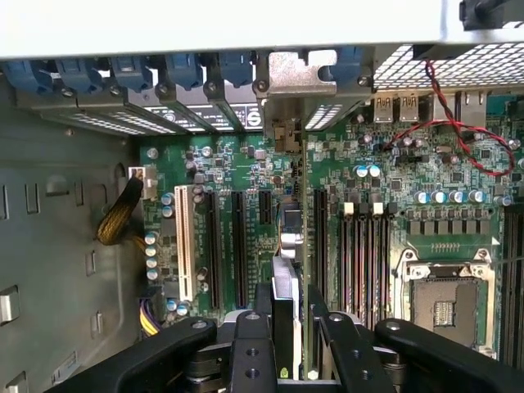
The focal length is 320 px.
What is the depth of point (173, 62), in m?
0.12
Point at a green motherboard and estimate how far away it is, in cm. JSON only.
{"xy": [245, 163], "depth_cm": 24.4}
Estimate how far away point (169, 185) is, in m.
0.25
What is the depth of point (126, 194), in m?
0.19
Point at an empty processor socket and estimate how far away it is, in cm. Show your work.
Position in the image: (446, 304)
Endpoints: (412, 307), (476, 313)
Span in pixels = √((476 - 412)² + (313 - 307)²) = 64 px
True span ≈ 4.9 cm
Depth = focal length · true span / span in pixels = 320 · 4.9 / 64 = 24.5 cm
